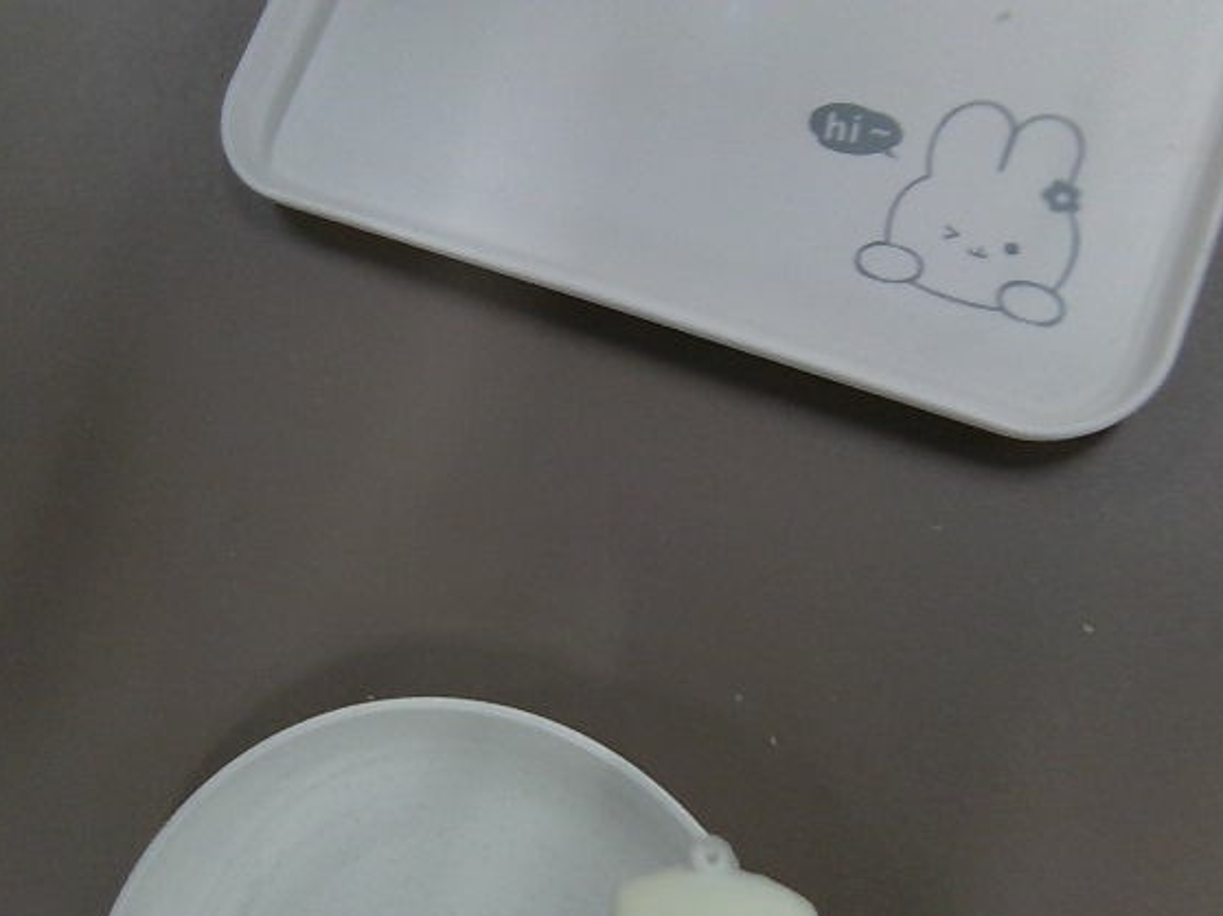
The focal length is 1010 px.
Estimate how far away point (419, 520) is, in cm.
30.5
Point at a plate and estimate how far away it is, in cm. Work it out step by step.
Position in the image: (395, 875)
Opposite edges: (132, 875), (636, 875)
Size in pixels = 636 - 132 = 504 px
True size ≈ 13.5 cm
Distance = focal length * true size / size in pixels = 1010 * 13.5 / 504 = 27.1 cm
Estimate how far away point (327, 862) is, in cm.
28.2
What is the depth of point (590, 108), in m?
0.32
